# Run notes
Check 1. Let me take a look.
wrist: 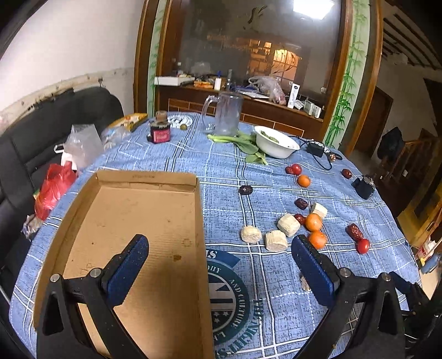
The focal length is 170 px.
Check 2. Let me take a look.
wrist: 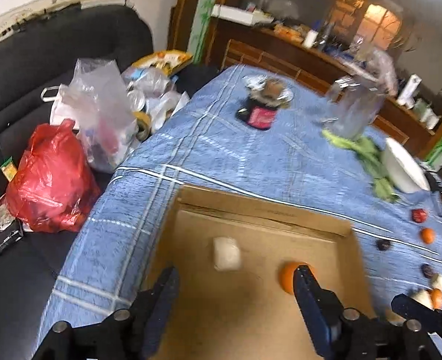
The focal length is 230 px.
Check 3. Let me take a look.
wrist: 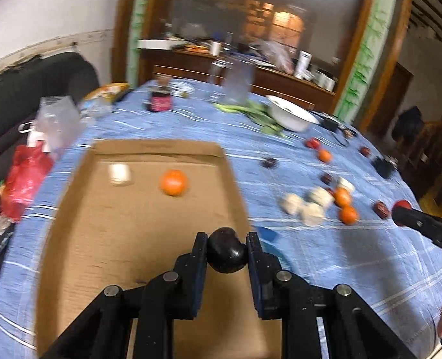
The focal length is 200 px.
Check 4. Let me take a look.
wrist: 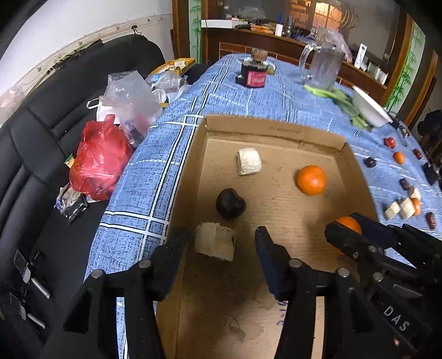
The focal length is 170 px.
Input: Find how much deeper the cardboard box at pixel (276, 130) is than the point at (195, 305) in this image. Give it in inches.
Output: About 3.3 inches.
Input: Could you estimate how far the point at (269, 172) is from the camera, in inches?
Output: About 7.5 inches.
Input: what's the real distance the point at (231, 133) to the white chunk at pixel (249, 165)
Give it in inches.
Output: About 2.5 inches.
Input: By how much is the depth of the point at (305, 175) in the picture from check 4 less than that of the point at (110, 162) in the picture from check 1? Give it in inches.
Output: 6.6 inches.
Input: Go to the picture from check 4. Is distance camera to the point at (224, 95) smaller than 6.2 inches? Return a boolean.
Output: False
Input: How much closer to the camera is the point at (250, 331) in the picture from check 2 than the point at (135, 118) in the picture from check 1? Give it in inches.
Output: 36.8 inches.
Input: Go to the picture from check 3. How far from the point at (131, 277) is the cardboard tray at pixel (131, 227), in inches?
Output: About 2.3 inches.
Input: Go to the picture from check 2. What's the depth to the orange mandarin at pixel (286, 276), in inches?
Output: About 7.6 inches.
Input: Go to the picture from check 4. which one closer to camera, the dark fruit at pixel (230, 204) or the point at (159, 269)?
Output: The point at (159, 269).
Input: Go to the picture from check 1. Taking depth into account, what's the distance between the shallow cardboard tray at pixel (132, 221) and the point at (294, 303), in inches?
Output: About 10.4 inches.
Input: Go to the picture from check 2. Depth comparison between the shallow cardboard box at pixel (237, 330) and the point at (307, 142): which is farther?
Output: The point at (307, 142).
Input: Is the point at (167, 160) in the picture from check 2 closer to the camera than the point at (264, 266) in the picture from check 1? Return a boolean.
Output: False
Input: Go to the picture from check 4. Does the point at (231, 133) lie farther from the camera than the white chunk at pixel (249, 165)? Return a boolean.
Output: True
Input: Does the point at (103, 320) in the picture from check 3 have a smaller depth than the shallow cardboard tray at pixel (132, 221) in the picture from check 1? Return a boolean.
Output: True
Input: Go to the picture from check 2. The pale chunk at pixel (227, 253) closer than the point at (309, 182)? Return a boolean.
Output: True
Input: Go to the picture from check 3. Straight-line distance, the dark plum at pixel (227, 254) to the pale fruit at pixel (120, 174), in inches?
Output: About 7.7 inches.
